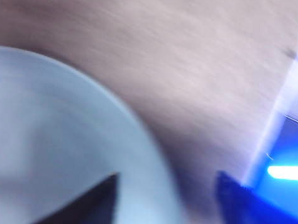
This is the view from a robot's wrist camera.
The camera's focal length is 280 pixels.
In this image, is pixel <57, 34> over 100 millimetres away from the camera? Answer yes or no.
Yes
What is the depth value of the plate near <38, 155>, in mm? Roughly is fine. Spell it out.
One hundred seventy millimetres
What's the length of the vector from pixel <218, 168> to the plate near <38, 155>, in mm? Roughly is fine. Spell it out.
One hundred four millimetres
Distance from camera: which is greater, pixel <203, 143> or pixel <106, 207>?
Pixel <203, 143>
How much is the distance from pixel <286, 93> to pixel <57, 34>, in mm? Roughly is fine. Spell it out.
One hundred thirty-seven millimetres
